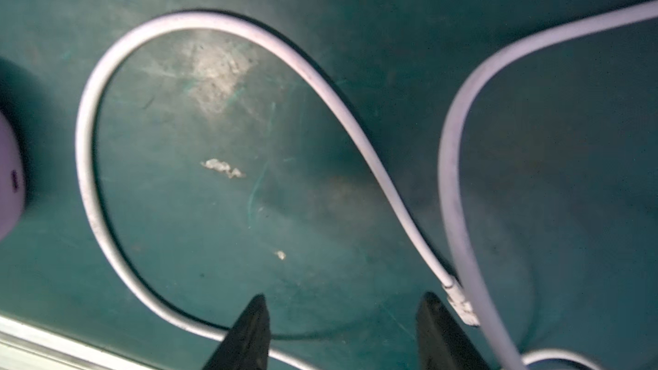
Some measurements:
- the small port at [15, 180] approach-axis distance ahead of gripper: 2.5 cm.
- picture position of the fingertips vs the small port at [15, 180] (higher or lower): Lower.
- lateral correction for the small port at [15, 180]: Left.
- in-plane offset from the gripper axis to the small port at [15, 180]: Left by 11.4 cm, up by 2.9 cm.
